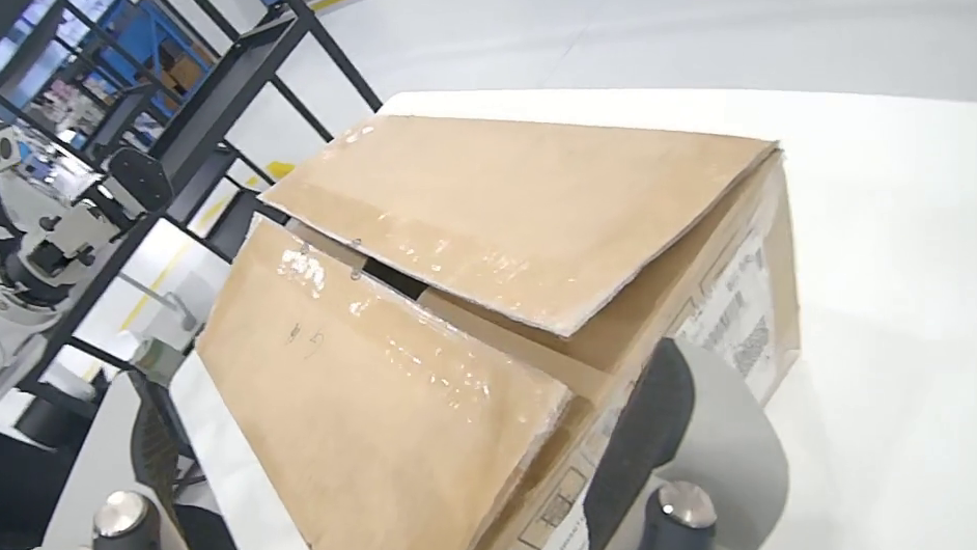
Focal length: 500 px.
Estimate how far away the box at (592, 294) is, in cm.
22.4
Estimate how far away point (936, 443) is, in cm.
23.1
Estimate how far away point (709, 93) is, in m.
0.427
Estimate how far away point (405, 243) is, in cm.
26.7
